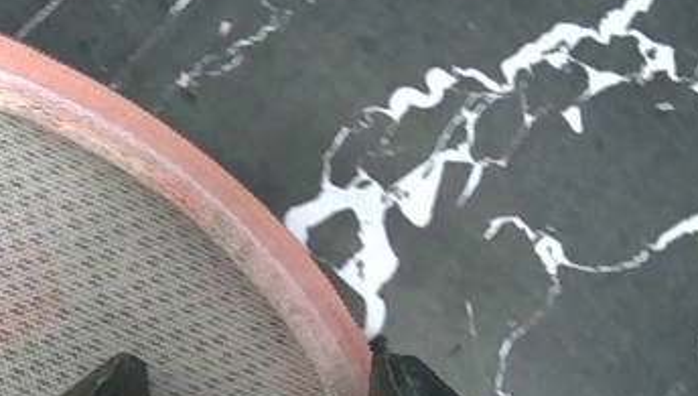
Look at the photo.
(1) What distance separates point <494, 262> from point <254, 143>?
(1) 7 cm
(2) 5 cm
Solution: 2
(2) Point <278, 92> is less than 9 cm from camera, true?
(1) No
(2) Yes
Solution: 1
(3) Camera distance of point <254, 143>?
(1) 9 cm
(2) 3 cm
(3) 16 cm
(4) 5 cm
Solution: 3
